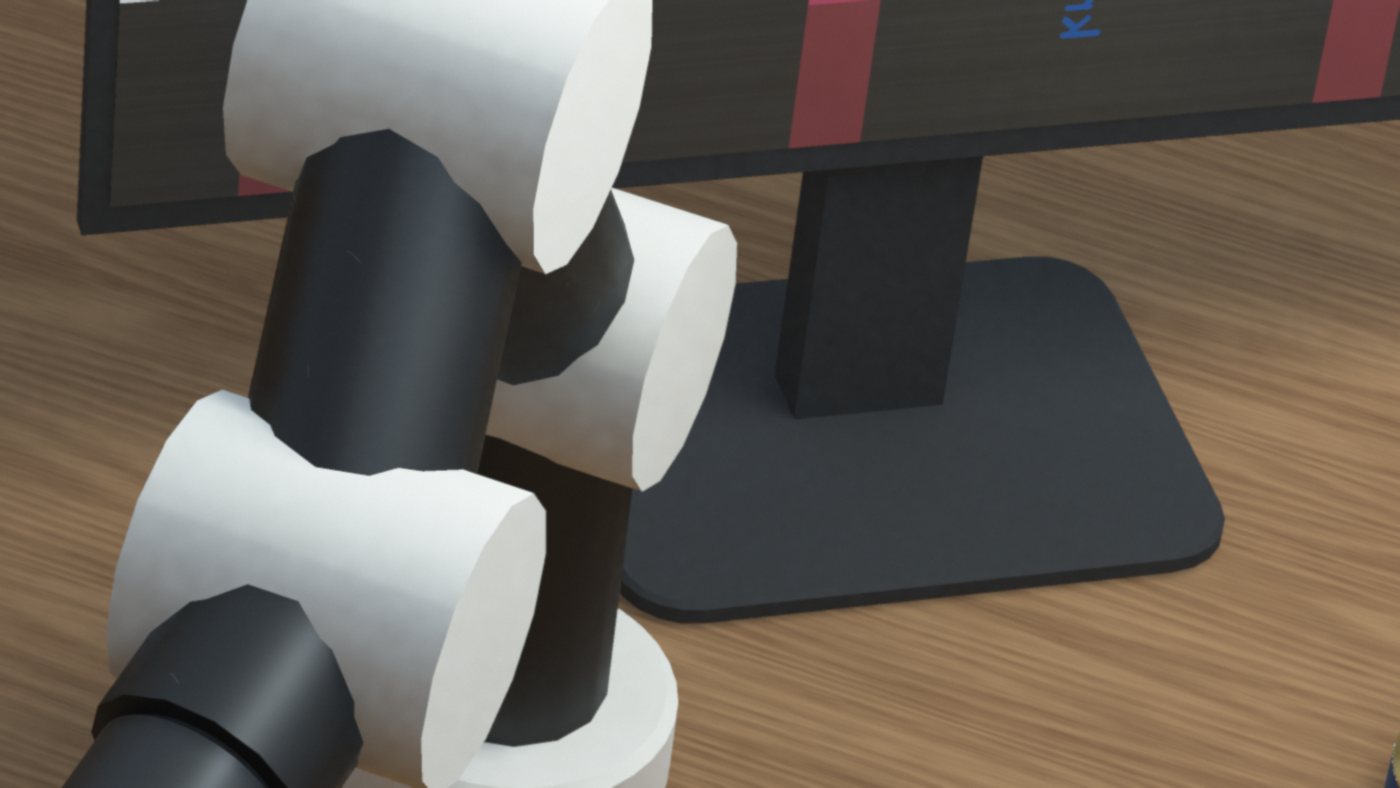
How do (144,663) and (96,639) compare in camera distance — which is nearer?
(144,663)

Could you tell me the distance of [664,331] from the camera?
5.918 feet

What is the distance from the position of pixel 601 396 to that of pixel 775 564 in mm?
248

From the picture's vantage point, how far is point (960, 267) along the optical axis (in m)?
2.078

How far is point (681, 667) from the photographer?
6.596ft

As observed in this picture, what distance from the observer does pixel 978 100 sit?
2.018m

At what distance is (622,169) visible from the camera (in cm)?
199.6

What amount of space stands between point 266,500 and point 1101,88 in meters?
0.517

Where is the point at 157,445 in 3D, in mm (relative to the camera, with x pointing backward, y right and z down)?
(-2072, -187, 18)

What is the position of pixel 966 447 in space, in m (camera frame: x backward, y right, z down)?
(-2.100, 0.093, 0.019)

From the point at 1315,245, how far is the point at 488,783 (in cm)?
47.3

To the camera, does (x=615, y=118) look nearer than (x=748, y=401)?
Yes

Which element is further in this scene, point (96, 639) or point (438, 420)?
point (96, 639)

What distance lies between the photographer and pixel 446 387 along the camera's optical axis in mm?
1619

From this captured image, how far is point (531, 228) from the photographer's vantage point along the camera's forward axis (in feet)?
5.340

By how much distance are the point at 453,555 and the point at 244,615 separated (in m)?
0.057

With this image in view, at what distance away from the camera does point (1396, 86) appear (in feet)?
6.775
